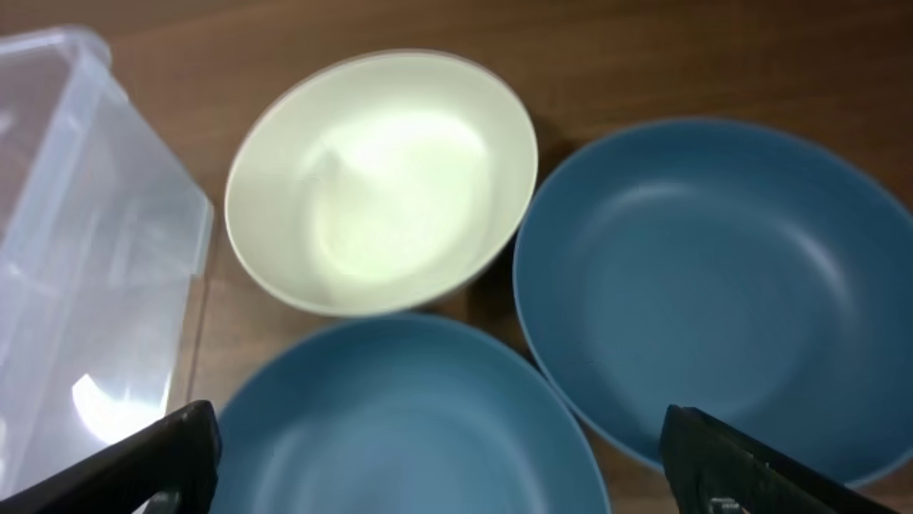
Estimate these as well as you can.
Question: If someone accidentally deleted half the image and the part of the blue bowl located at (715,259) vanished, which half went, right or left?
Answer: right

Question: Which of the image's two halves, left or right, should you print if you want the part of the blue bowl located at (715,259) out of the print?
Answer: left

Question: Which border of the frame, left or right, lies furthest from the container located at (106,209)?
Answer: right

